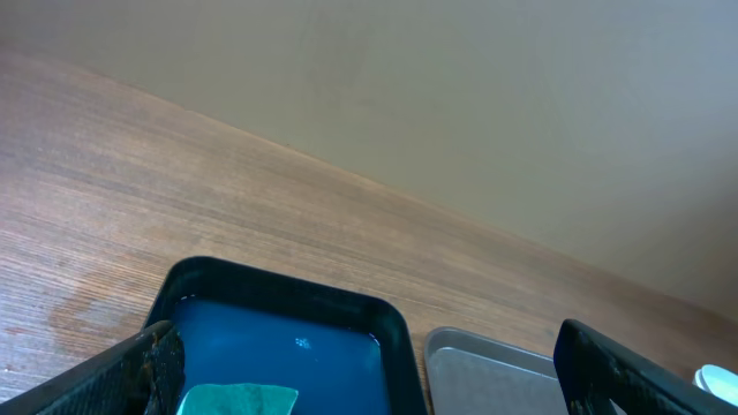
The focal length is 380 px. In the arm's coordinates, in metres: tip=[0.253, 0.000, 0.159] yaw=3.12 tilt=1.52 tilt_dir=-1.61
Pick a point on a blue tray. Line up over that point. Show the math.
Blue tray: at (287, 296)
Where the gripper would land: below the image
Gap right in the image ≈ -0.005 m
Gap up in the image ≈ 0.166 m
Image right, in the arm's axes = (cos(yaw), sin(yaw)) = (cos(3.12), sin(3.12)) = (-1.000, 0.022)
Image up, in the arm's axes = (-sin(yaw), cos(yaw)) = (-0.022, -1.000)
Move = gap right × image right + gap up × image up = -0.005 × (-1.000, 0.022) + 0.166 × (-0.022, -1.000) = (0.001, -0.166) m
Target = tip + move = (0.253, 0.000) + (0.001, -0.166) = (0.254, -0.166) m
Distance to move = √(0.001² + (-0.166)²) = 0.166 m
Already lined up (within 0.02 m)? 0.166 ≥ 0.02, so no
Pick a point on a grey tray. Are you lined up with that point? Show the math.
Grey tray: at (483, 364)
Where the gripper would land: below the image
Gap right in the image ≈ 0.204 m
Gap up in the image ≈ 0.183 m
Image right, in the arm's axes = (cos(yaw), sin(yaw)) = (cos(3.12), sin(3.12)) = (-1.000, 0.022)
Image up, in the arm's axes = (-sin(yaw), cos(yaw)) = (-0.022, -1.000)
Move = gap right × image right + gap up × image up = 0.204 × (-1.000, 0.022) + 0.183 × (-0.022, -1.000) = (-0.208, -0.179) m
Target = tip + move = (0.253, 0.000) + (-0.208, -0.179) = (0.045, -0.179) m
Distance to move = √((-0.208)² + (-0.179)²) = 0.274 m
Lined up (within 0.02 m)? 0.274 ≥ 0.02, so no
